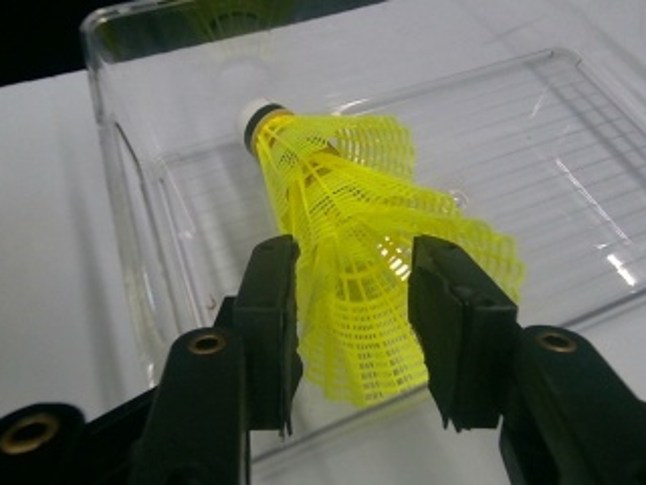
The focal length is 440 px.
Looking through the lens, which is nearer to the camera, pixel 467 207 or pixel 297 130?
pixel 297 130

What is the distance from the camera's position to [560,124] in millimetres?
239

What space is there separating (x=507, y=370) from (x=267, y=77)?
0.710ft

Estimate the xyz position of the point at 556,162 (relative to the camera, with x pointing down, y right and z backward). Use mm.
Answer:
(-41, 119, -225)

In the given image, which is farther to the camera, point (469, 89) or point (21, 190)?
point (469, 89)

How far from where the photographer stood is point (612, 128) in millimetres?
239

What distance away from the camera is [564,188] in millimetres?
216

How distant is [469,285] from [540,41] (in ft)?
0.846

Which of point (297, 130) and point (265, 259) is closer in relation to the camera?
point (265, 259)

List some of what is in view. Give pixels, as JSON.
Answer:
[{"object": "bright yellow plastic-mesh shuttlecock", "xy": [348, 251]}]

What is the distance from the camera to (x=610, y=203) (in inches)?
8.38

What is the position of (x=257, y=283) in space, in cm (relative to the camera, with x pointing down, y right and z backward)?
(0.8, -1.2, -8.2)

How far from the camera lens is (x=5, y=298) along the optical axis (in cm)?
17.8

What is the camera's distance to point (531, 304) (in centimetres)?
18.6

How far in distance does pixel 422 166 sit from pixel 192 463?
0.641 ft

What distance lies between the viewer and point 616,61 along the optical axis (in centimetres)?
26.6

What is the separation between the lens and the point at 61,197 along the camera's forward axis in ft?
0.666

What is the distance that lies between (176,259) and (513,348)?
15.1cm
